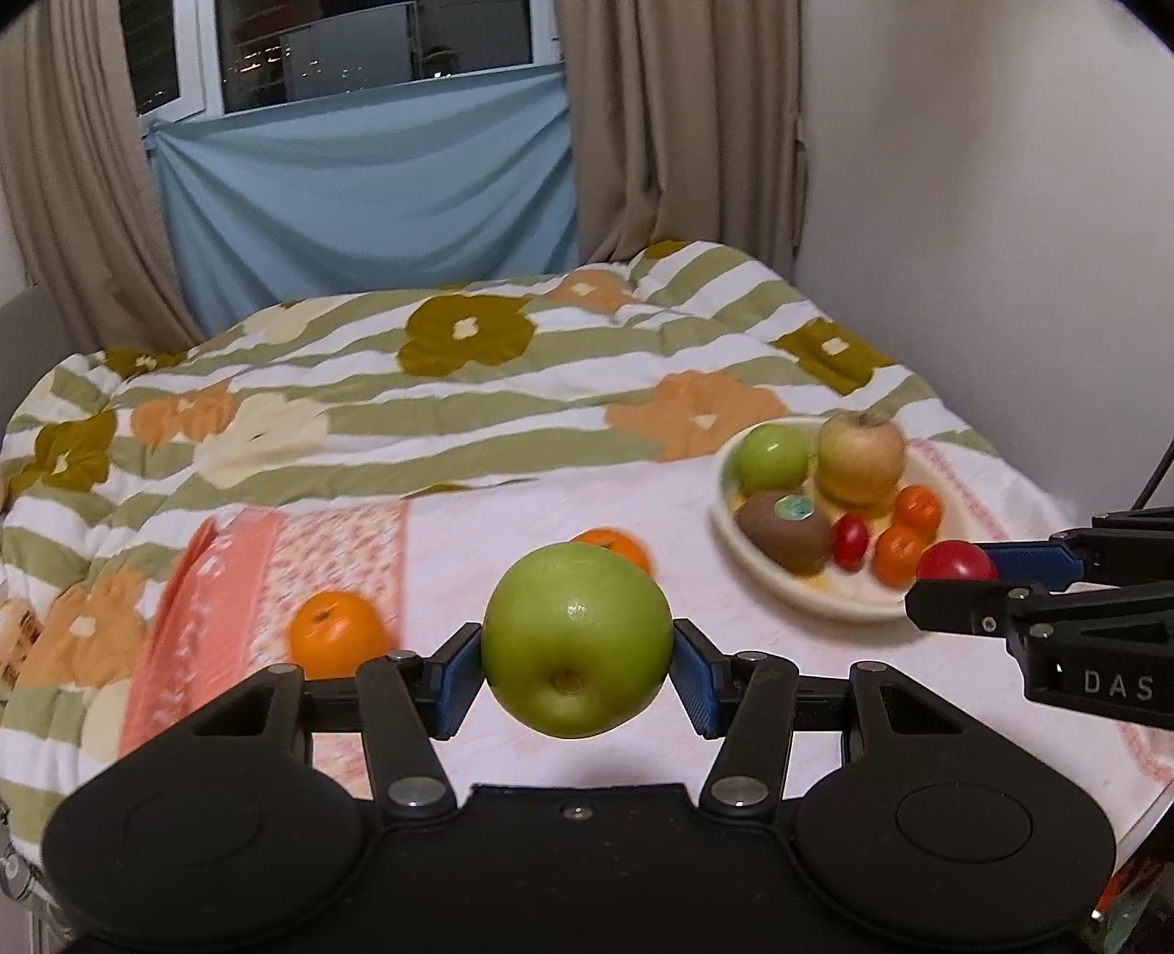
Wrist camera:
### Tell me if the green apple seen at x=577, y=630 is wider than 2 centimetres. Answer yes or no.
Yes

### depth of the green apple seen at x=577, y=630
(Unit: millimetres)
About 129 millimetres

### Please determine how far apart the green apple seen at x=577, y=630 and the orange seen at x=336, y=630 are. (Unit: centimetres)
About 19.1 centimetres

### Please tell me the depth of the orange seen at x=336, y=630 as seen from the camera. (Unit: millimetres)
About 266 millimetres

